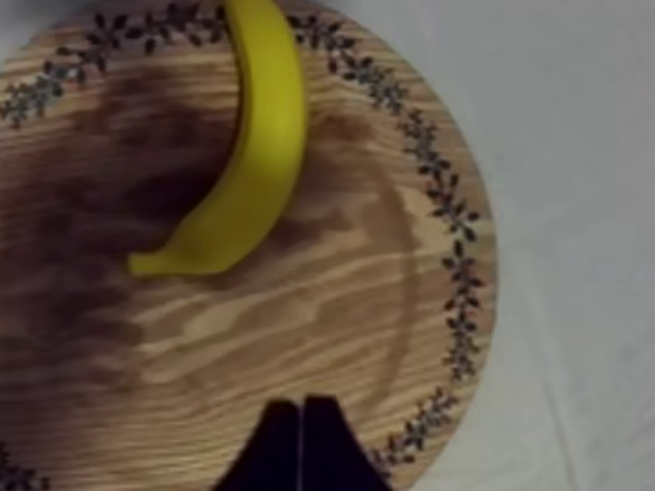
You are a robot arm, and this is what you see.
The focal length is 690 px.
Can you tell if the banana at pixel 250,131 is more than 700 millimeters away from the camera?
no

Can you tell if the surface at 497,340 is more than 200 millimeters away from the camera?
yes

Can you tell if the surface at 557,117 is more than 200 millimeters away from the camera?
yes

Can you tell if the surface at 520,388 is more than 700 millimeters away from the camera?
no

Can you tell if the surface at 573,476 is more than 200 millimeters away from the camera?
yes

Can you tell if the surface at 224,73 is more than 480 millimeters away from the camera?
no

